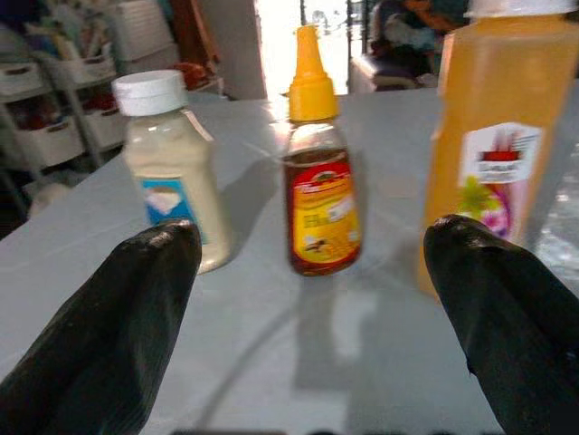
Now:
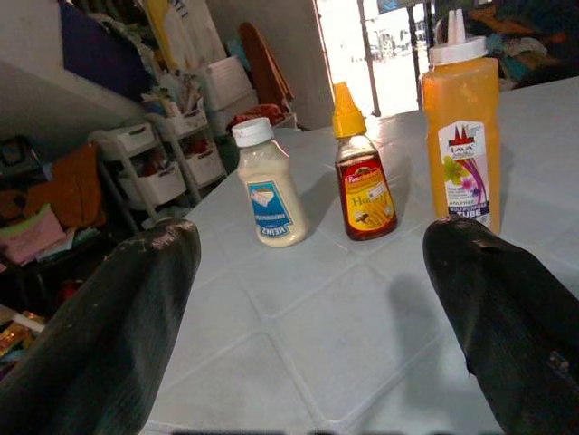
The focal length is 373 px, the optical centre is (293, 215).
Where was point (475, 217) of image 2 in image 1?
hidden
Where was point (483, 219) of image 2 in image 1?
hidden
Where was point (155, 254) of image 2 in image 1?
on the gripper
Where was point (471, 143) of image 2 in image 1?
[515, 161]
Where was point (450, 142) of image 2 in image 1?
[481, 155]
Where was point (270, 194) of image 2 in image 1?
[176, 197]
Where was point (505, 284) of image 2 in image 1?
on the gripper
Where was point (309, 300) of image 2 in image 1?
[229, 386]
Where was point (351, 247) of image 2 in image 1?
[295, 283]
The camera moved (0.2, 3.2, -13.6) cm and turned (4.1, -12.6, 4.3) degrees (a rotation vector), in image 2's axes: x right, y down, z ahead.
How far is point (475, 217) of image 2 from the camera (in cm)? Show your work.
Same point in image 1: hidden, so can't triangulate
Depth ≈ 31.5 cm
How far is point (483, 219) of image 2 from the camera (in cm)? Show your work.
Same point in image 1: hidden, so can't triangulate
Depth ≈ 31.5 cm
